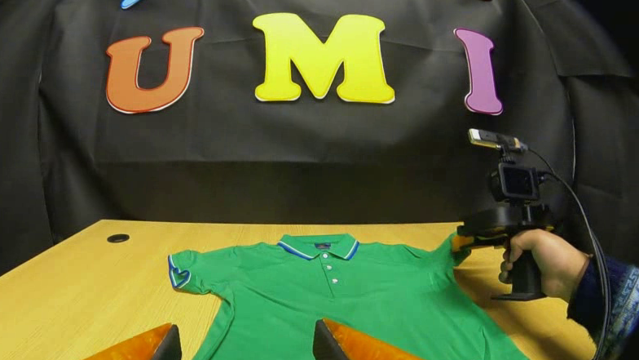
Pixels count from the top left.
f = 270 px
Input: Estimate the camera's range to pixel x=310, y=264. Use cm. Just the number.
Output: 41.3
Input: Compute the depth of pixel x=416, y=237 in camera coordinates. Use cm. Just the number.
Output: 56.8
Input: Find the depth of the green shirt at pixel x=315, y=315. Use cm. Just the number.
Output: 28.3
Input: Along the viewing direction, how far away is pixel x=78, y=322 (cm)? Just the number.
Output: 16.8
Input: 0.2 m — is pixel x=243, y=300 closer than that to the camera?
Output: nope
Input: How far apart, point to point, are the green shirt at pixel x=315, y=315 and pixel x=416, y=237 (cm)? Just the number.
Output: 36.8
